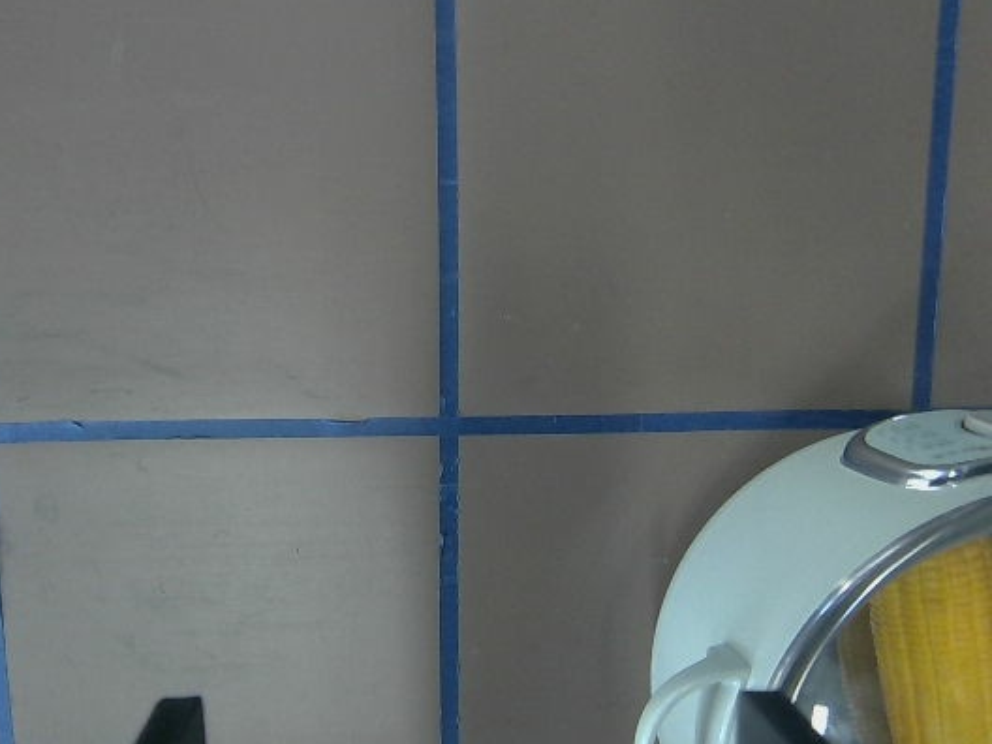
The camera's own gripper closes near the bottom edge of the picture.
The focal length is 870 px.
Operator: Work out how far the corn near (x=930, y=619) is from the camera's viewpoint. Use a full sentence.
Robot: The corn near (x=930, y=619) is at a depth of 359 mm.
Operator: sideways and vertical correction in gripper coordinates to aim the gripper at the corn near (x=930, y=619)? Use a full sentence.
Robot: To center the corn near (x=930, y=619) on the tool axis, the gripper moves 209 mm right and 54 mm down.
